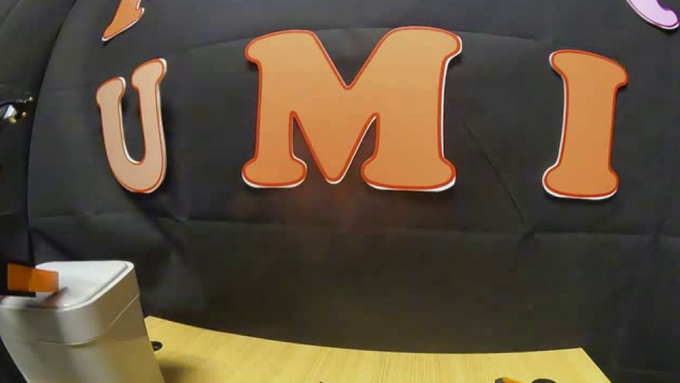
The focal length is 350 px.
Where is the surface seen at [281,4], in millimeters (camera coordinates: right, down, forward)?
(-127, -406, 560)

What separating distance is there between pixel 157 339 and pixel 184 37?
0.762 m

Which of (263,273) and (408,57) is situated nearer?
(408,57)

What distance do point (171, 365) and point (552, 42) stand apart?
1.001m

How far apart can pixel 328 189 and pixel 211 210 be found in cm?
24.9

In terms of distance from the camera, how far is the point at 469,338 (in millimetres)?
588

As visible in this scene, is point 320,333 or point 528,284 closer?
point 528,284

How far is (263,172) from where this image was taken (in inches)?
23.58

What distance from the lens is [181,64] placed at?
615mm

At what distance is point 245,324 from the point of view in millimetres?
701

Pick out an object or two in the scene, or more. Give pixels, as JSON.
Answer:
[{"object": "closed lid", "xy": [73, 282]}, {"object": "bin", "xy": [83, 366]}]

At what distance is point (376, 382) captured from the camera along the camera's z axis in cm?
53.1

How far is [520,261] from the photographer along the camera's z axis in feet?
1.725

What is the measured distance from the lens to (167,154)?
646mm

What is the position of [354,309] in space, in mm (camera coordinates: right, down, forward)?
(23, 257, 624)

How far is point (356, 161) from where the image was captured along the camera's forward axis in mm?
555

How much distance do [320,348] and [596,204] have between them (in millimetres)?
642
